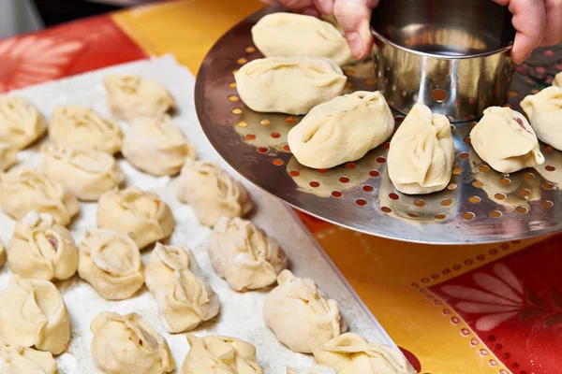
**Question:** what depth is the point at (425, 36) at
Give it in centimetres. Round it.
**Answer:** Roughly 70 cm

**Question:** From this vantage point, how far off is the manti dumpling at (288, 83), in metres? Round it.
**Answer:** Roughly 0.66 m

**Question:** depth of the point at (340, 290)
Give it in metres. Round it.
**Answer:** Roughly 0.68 m

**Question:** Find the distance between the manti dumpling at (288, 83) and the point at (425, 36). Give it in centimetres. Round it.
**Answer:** Roughly 11 cm

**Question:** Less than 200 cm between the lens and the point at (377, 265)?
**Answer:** Yep

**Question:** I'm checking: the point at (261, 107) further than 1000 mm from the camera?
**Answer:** Nope

